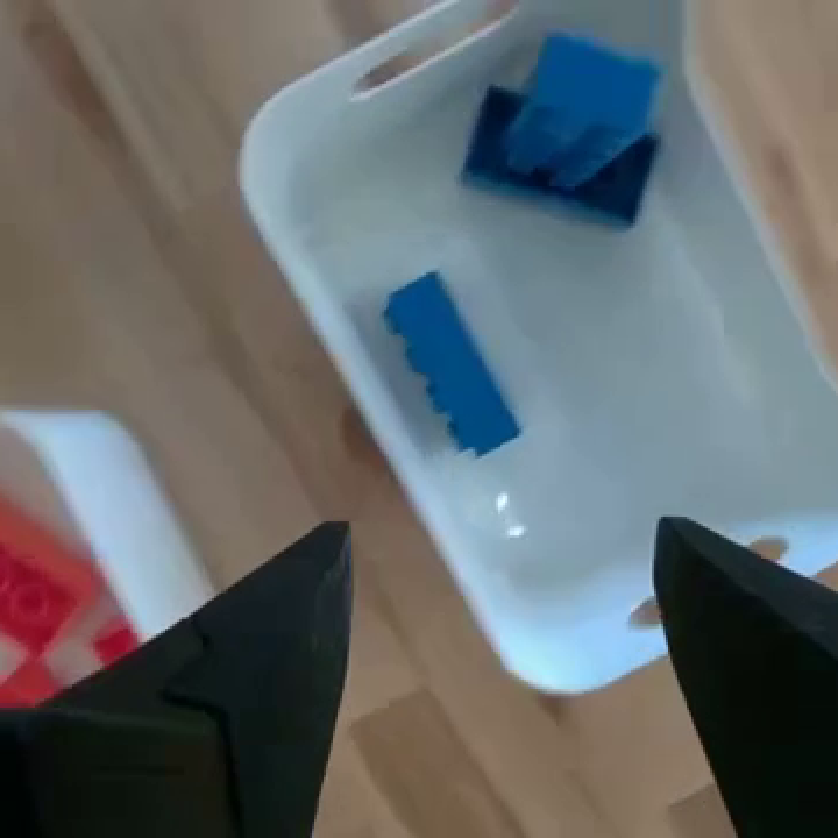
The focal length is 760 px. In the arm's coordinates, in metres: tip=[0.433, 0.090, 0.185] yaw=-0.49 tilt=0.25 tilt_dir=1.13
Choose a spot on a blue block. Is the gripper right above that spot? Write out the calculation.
Blue block: at (443, 357)
Spot straight below the gripper: (473, 428)
Gap right in the image ≈ -0.010 m
Gap up in the image ≈ 0.024 m
Image right, in the arm's axes = (cos(yaw), sin(yaw)) = (cos(-0.49), sin(-0.49)) = (0.882, -0.471)
Image up, in the arm's axes = (-sin(yaw), cos(yaw)) = (0.471, 0.882)
Move = gap right × image right + gap up × image up = -0.010 × (0.882, -0.471) + 0.024 × (0.471, 0.882) = (0.002, 0.026) m
Target = tip + move = (0.433, 0.090) + (0.002, 0.026) = (0.435, 0.116) m
Distance to move = √(0.002² + 0.026²) = 0.026 m
Lined up (within 0.02 m)? 0.026 ≥ 0.02, so no
